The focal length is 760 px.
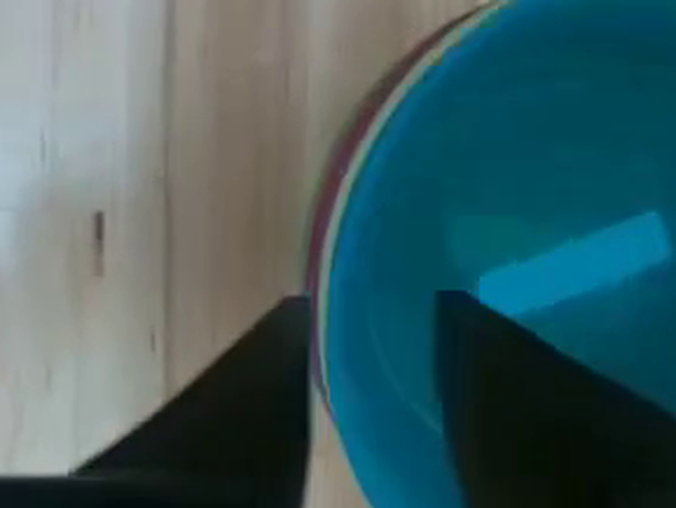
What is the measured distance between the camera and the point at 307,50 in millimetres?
183

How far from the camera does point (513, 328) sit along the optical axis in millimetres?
93

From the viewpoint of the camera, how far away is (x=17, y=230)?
177 mm

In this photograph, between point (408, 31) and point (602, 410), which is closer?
point (602, 410)

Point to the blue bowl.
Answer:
(667,211)

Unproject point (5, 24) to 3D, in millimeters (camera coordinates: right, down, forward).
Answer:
(-78, -54, 169)

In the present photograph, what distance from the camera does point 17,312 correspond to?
0.180 metres

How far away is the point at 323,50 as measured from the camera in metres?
0.184

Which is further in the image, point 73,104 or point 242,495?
point 73,104

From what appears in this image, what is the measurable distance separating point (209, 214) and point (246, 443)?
12.5 cm

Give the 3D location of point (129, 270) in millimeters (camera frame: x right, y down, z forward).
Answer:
(-51, 4, 183)

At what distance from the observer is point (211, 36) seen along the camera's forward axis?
0.586ft

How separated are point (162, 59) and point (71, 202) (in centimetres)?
4.1

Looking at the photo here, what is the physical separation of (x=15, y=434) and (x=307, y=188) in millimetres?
93

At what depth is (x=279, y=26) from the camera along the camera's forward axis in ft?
0.595

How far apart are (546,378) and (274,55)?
0.412 ft

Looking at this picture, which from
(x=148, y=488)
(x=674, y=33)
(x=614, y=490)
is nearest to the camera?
(x=148, y=488)

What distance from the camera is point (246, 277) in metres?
0.189
